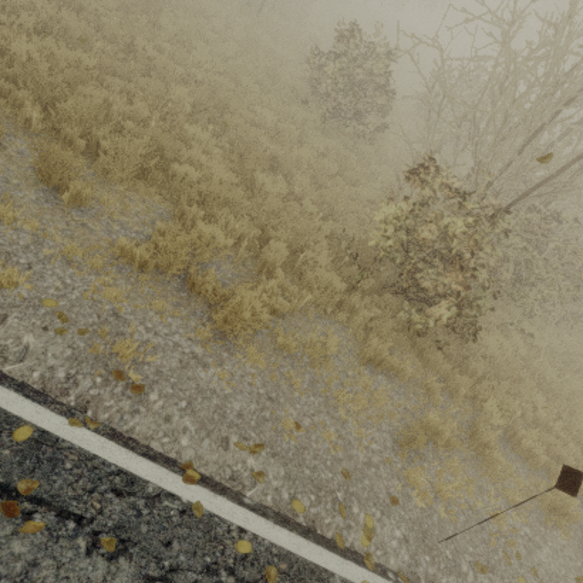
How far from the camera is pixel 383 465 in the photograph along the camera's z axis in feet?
18.6

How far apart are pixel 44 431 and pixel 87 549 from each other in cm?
99

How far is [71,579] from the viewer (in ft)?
10.7

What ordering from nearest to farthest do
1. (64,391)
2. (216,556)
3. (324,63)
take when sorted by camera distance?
(216,556) < (64,391) < (324,63)

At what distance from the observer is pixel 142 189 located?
22.3 ft

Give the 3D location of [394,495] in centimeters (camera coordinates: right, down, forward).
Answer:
(121, 237, 543)

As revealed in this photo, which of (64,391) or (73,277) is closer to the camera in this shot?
(64,391)

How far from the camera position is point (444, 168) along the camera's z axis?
7120mm

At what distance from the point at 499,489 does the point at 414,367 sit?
2.02 meters

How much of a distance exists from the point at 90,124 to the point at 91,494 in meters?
5.40

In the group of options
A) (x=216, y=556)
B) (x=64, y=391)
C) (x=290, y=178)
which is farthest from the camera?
(x=290, y=178)

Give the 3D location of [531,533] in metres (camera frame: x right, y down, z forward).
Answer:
(3.21, 3.22, 6.22)

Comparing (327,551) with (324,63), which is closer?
(327,551)

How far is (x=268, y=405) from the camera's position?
5.36m

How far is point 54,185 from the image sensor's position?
5902 millimetres

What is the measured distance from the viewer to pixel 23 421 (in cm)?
379

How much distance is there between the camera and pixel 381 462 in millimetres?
5686

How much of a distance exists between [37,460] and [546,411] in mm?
8218

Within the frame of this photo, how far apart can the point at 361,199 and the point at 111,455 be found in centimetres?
800

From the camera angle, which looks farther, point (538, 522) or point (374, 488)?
point (538, 522)

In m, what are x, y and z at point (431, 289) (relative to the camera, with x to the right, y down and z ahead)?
(2.22, -0.05, 7.16)

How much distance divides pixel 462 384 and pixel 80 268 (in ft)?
19.1

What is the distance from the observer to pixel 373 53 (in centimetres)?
1125
